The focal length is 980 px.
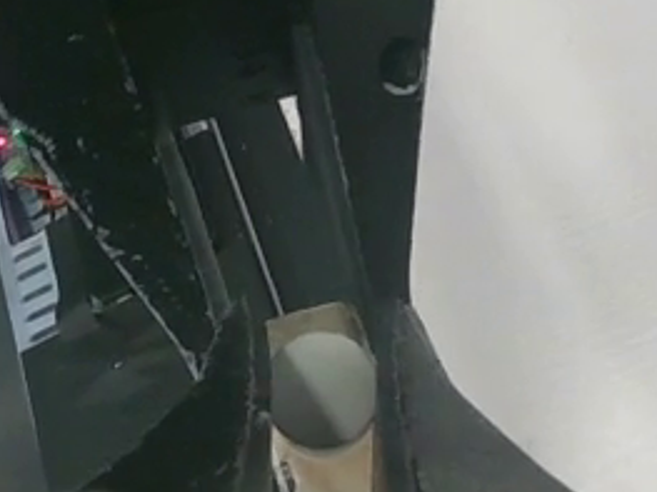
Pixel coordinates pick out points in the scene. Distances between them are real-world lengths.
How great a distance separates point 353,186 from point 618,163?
293 mm

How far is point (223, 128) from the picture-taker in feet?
1.598

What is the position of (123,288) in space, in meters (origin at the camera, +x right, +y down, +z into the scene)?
(-0.098, 0.020, 0.469)

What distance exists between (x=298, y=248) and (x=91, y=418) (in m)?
0.124

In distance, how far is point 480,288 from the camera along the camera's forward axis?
0.422 meters

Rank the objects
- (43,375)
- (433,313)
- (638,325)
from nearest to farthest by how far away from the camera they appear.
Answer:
1. (638,325)
2. (433,313)
3. (43,375)

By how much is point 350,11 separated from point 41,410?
0.374 m

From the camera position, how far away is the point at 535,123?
0.437m

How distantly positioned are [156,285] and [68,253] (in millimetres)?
346

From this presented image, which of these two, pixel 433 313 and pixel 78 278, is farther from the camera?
pixel 78 278

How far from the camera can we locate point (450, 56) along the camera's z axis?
1.514ft

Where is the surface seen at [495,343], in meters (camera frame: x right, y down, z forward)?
(0.071, 0.041, 0.412)

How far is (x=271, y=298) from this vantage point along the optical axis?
0.453m

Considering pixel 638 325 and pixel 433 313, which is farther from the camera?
pixel 433 313

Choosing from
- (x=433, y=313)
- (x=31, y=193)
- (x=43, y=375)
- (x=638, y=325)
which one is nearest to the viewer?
(x=638, y=325)

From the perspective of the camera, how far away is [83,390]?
46.1 centimetres

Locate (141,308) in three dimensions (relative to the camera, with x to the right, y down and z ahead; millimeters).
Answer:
(-89, 29, 465)

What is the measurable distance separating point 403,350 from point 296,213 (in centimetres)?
34.3

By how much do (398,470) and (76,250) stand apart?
41.9 cm

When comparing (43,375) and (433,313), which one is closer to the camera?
(433,313)

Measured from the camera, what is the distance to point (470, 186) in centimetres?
43.8

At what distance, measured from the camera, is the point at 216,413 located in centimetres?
10.1

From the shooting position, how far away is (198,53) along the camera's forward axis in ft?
0.570
